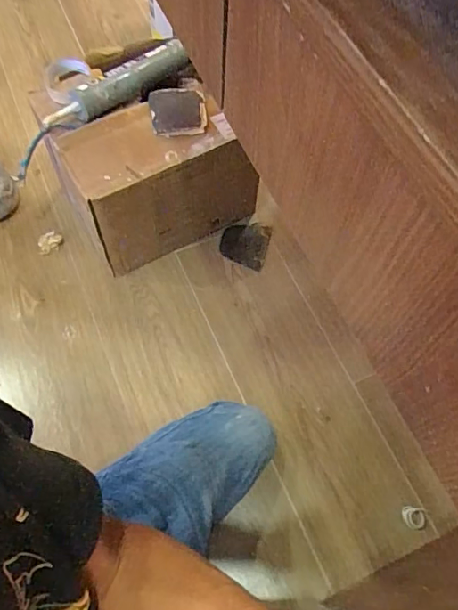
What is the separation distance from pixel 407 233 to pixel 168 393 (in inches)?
27.90

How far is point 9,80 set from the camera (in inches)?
51.65

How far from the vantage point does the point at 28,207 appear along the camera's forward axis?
3.583 ft

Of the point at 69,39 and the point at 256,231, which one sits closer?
the point at 256,231

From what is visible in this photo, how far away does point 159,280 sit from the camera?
1.005m

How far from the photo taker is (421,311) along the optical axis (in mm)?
263

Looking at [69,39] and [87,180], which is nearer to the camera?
[87,180]

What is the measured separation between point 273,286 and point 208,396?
0.882 feet

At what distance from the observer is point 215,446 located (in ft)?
2.262

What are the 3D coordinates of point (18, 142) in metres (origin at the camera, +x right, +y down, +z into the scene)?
(-0.502, -0.386, 1.183)

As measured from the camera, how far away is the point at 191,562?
33.8 cm

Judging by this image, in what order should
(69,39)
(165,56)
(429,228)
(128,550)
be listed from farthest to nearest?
(69,39)
(165,56)
(128,550)
(429,228)

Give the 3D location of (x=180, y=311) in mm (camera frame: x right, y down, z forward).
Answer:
(-96, 12, 979)

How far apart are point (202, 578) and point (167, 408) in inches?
22.70

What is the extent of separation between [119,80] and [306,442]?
0.711 meters

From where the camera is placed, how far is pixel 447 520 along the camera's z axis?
2.686 feet

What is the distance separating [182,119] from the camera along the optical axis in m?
0.875

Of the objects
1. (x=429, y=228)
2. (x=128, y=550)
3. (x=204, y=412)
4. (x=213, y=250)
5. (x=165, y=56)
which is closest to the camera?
(x=429, y=228)

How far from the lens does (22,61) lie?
133.6cm

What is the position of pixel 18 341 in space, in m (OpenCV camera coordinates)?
(-0.410, 0.071, 0.966)

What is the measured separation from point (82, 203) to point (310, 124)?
2.017ft

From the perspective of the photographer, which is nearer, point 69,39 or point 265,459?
point 265,459

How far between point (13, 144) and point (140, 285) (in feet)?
1.677
